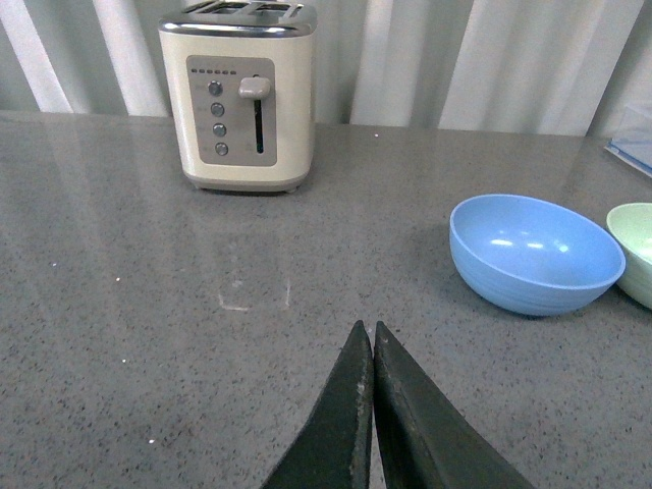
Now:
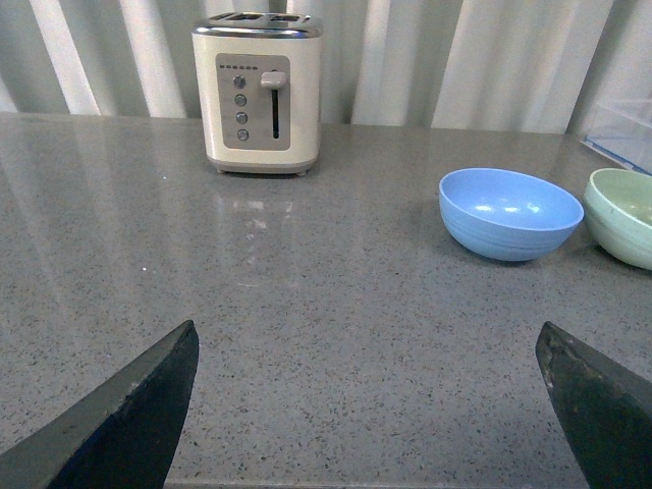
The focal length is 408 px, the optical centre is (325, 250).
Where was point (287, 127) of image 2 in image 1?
[273, 141]
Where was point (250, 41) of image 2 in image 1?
[226, 40]
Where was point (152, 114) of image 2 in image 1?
[130, 111]
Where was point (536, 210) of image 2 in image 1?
[564, 249]
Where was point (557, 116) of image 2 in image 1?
[578, 117]
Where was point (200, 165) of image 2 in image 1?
[177, 178]
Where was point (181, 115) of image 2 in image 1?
[162, 113]
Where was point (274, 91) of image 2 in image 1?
[256, 100]
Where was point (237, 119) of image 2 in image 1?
[215, 131]
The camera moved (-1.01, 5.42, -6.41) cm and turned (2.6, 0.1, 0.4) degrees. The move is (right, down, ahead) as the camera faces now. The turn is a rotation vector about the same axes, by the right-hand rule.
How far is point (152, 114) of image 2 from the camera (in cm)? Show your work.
Same point in image 1: (130, 111)
Lens distortion: small
With the camera's turn undone = (130, 111) rotated by (-2.6, -0.1, -0.4) degrees = (131, 133)
Shift in x = 131 − 152 = -21 px
Pixels from centre = 131 − 325 = -194 px
Depth = (focal length × move right − pixels from centre × move ahead) / shift = (408 × (-1.01) − (-194) × (-6.41)) / (-21) = (-412.08 − 1243.54) / (-21) = -1655.62 / (-21) = 78.8 cm
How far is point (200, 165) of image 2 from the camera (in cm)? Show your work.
Same point in image 1: (177, 178)
Lens distortion: small
With the camera's turn undone = (177, 178) rotated by (-2.6, -0.1, -0.4) degrees = (177, 198)
Shift in y = 198 − 165 = 33 px
Pixels from centre = 198 − 250 = -52 px
Depth = (focal length × move down − pixels from centre × move ahead) / shift = (408 × 5.42 − (-52) × (-6.41)) / 33 = (2211.36 − 333.32) / 33 = 1878.04 / 33 = 56.9 cm
